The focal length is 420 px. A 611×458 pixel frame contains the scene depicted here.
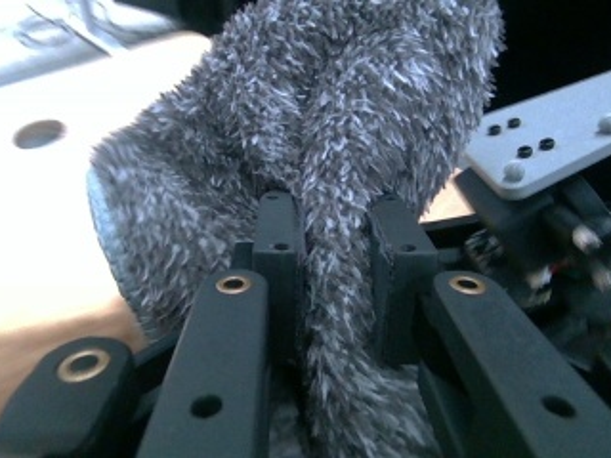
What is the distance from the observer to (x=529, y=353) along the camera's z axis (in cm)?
5.9

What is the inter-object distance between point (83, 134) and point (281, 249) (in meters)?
0.360

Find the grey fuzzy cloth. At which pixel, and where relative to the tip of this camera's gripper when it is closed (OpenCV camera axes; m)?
(317, 115), offset (0.000, -0.025, 0.002)

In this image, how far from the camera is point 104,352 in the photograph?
63 mm

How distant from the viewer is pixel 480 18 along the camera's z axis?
4.09 inches

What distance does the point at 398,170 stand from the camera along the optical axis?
105mm

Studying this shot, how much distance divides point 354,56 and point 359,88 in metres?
0.011

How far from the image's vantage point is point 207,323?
66 millimetres

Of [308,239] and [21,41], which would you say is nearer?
[308,239]

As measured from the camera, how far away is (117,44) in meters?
1.772

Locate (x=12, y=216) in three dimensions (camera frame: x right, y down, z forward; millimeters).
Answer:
(-215, -9, 300)

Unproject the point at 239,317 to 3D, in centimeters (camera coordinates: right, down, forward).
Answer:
(-1.1, 1.5, 6.8)

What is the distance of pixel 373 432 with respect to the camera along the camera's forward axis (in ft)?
0.259

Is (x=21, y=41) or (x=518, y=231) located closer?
(x=518, y=231)

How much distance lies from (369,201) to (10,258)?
0.277m

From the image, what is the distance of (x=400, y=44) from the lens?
104 millimetres

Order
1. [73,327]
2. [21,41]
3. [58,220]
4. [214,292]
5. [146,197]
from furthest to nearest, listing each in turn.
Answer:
[21,41], [58,220], [73,327], [146,197], [214,292]

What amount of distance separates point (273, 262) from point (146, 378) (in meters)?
0.031
